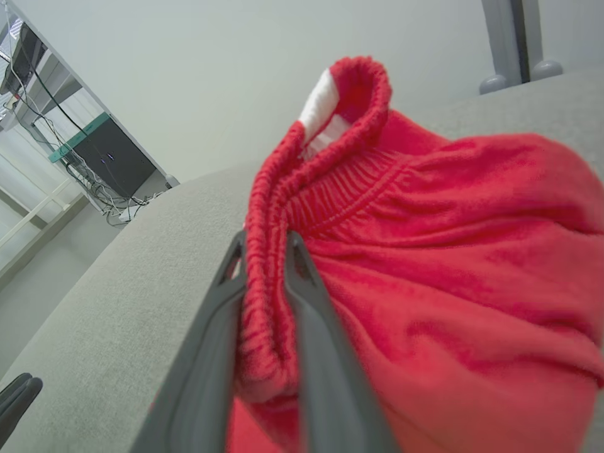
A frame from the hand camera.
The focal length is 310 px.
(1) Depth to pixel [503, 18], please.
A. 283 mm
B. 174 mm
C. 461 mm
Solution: C. 461 mm
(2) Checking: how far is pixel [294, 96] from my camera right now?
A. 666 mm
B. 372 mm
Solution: A. 666 mm
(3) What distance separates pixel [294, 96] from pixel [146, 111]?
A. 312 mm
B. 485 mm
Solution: B. 485 mm
